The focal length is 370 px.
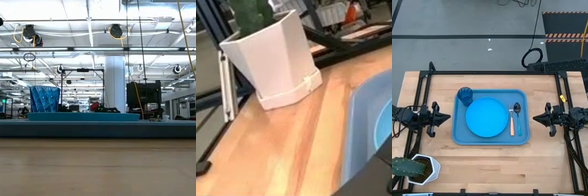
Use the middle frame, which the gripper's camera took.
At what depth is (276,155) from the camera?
52.9 centimetres

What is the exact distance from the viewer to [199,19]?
0.85 meters

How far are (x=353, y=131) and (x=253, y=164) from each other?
160 mm

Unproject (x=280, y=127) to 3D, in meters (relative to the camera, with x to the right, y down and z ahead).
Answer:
(-0.017, 0.044, 0.607)

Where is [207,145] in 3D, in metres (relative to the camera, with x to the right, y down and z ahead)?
(-0.138, 0.077, 0.684)

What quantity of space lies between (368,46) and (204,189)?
1.293ft

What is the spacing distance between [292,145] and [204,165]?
0.469 feet

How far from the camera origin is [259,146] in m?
0.58

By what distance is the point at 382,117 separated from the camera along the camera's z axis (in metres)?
0.40

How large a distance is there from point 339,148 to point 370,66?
0.24m

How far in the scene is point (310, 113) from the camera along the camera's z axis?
598 mm

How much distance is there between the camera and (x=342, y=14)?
284.3 cm

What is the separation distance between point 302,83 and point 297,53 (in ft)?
0.18

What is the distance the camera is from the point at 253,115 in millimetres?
706

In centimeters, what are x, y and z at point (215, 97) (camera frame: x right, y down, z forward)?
(-15.9, -0.4, 85.2)

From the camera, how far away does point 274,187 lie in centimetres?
45.9

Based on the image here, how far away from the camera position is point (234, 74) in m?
0.79

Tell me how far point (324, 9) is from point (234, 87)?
7.122 ft
